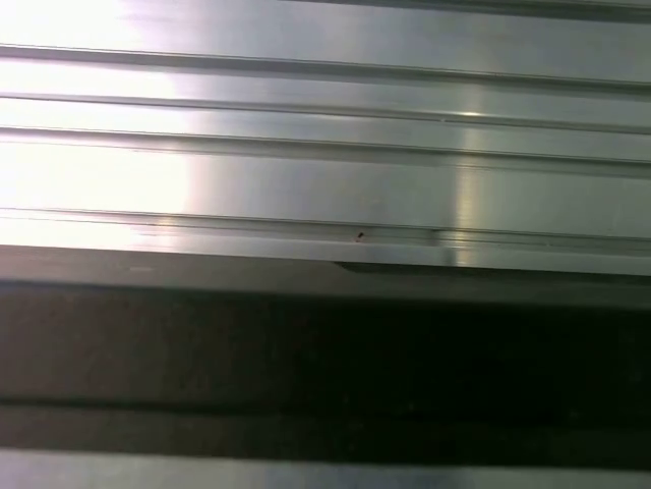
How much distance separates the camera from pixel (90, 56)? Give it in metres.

0.192 metres

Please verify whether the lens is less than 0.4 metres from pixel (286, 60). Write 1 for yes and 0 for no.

1

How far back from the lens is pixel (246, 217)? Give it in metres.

0.208 metres

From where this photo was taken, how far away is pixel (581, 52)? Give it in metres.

0.200 metres

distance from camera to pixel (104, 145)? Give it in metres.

0.198 metres

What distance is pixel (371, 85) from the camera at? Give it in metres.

0.199 metres

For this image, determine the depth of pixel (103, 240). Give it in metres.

0.209 metres

